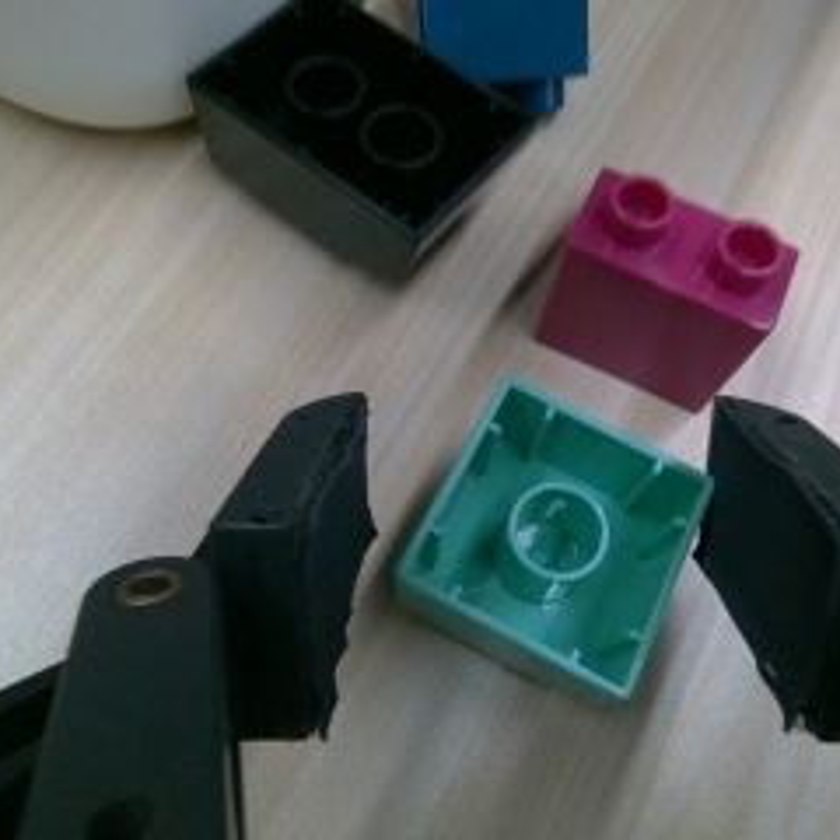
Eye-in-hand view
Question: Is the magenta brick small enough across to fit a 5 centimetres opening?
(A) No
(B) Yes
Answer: B

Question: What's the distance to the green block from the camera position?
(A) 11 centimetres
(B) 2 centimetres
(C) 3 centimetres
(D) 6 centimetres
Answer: A

